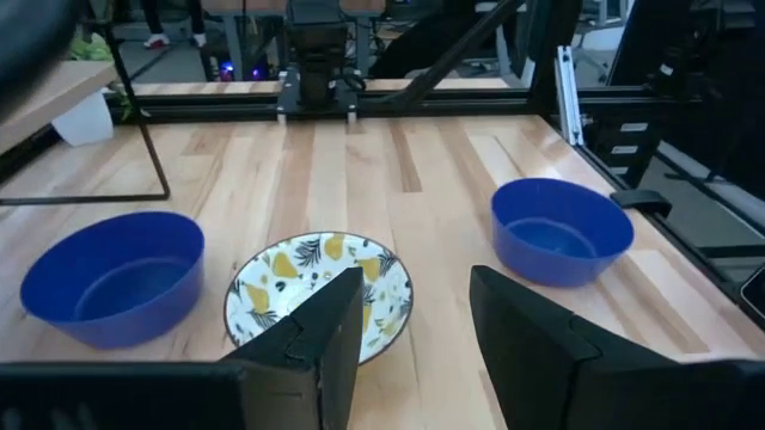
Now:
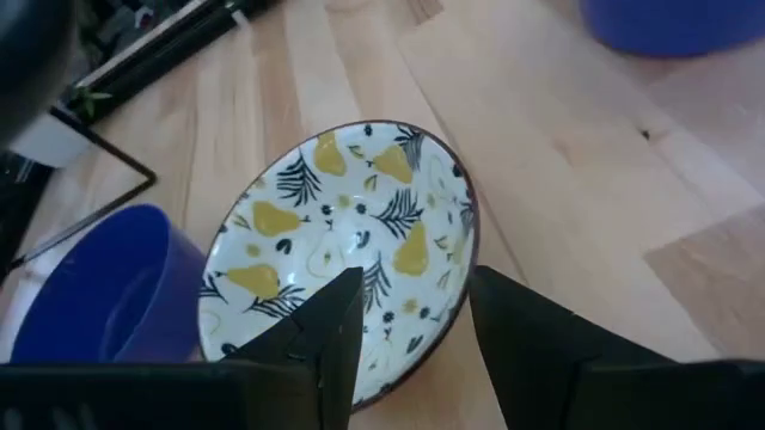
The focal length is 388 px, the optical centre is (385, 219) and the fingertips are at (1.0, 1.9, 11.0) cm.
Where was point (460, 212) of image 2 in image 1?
[400, 305]
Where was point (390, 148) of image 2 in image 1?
[372, 258]
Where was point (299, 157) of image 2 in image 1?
[317, 239]
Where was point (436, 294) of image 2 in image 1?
[366, 348]
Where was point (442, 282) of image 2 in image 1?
[372, 343]
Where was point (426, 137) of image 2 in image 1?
[396, 262]
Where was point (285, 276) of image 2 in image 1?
[272, 304]
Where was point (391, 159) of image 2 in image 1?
[370, 264]
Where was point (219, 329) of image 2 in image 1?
[234, 314]
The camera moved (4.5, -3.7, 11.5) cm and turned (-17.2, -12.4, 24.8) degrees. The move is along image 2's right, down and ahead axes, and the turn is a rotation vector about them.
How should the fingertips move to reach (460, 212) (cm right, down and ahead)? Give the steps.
Same point in image 1: (400, 305)
Lens distortion: small
With the camera's turn undone = (400, 305) rotated by (17.2, 12.4, -24.8) degrees = (494, 158)
Parallax in y = 158 - 212 = -54 px
Pixels from centre = 158 - 219 = -61 px
Depth = (focal length × move down - pixels from centre × move ahead) / parallax = (388 × (-3.7) - (-61) × 11.5) / (-54) = (-1435.6 - (-701.5)) / (-54) = -734.1 / (-54) = 13.6 cm
Right of the camera = (x - centre x) × depth / focal length = (460 - 385) × 13.6 / 388 = 2.6 cm
Down from the camera = (y - centre y) × depth / focal length = (212 - 219) × 13.6 / 388 = -0.2 cm
From the fingertips = (right, down, depth) - fingertips = (2.6, -0.2, 13.6) - (1.0, 1.9, 11.0) = (1.6, -2.1, 2.6) cm
Is that point where the fingertips would close? no
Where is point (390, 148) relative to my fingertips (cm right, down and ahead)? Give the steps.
Same point in image 1: (372, 258)
Lens distortion: small
With the camera's turn undone = (372, 258) rotated by (17.2, 12.4, -24.8) degrees = (448, 127)
Parallax in x = 448 - 390 = 58 px
Pixels from centre = 448 - 385 = 63 px
Depth = (focal length × move right - pixels from centre × move ahead) / parallax = (388 × 4.5 - 63 × 11.5) / 58 = (1746 - 724.5) / 58 = 1021.5 / 58 = 17.6 cm
Right of the camera = (x - centre x) × depth / focal length = (390 - 385) × 17.6 / 388 = 0.2 cm
Down from the camera = (y - centre y) × depth / focal length = (148 - 219) × 17.6 / 388 = -3.2 cm
From the fingertips = (right, down, depth) - fingertips = (0.2, -3.2, 17.6) - (1.0, 1.9, 11.0) = (-0.8, -5.1, 6.6) cm
Is that point where the fingertips would close? no
